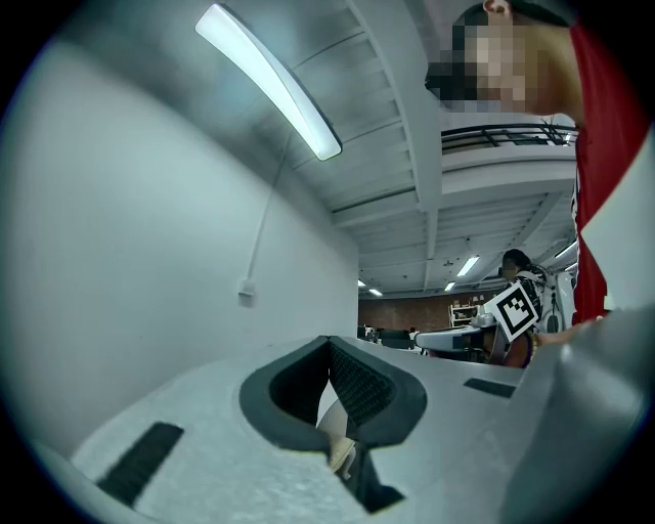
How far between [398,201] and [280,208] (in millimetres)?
1375

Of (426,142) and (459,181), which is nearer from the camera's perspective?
(426,142)

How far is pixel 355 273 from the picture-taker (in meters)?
2.65

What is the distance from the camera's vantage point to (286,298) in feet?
4.01

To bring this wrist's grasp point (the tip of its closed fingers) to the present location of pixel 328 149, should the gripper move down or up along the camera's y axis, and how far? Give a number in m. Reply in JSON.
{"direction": "up", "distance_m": 0.821}

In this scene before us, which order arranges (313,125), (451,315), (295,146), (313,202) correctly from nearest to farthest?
(313,125) → (295,146) → (313,202) → (451,315)

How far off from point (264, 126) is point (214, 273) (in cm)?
129.5

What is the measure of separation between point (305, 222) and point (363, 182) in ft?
2.64

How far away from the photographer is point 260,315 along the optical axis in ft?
3.26

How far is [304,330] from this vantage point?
4.447 ft

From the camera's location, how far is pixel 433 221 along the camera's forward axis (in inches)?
70.48

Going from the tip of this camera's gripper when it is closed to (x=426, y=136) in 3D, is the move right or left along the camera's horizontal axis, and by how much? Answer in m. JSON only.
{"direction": "right", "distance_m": 0.719}

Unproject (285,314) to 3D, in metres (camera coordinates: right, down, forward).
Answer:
(-0.338, 0.434, 1.189)

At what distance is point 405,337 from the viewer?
3.48m

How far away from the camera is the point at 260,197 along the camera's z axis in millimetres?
1119

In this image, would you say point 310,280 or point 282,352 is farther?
point 310,280

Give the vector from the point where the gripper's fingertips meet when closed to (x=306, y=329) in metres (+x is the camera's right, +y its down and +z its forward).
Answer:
(-0.199, 0.588, 1.269)

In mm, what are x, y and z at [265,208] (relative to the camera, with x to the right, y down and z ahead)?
(-492, -428, 1157)

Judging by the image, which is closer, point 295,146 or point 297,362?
point 297,362

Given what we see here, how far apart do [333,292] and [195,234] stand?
60.37 inches

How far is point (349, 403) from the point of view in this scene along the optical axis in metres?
0.07

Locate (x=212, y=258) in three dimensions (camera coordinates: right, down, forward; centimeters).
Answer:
(-66.0, -1.7, 77.2)

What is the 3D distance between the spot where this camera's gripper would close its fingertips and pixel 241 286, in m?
0.96

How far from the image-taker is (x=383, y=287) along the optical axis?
16.411 ft

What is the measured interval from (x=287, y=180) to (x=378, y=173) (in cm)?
95.1

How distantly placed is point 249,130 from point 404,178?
1.62 meters

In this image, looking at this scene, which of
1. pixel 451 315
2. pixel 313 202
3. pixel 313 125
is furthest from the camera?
pixel 451 315
